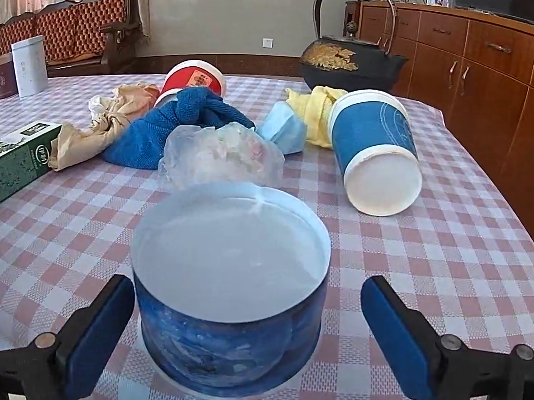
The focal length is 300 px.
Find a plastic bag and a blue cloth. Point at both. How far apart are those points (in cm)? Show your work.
Plastic bag: pixel (228, 154), depth ~ 16.7 cm
Blue cloth: pixel (139, 147), depth ~ 23.1 cm
Gap in the image plane ~ 7.9 cm
Depth gap = 23.1 - 16.7 = 6.4 cm
Distance = sqrt(gap in the image plane**2 + depth gap**2) = sqrt(7.9**2 + 6.4**2) = 10.2 cm
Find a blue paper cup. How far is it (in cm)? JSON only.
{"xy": [369, 129], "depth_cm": 18.3}
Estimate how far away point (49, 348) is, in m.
0.060
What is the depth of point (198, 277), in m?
0.085
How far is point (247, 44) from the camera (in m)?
2.371
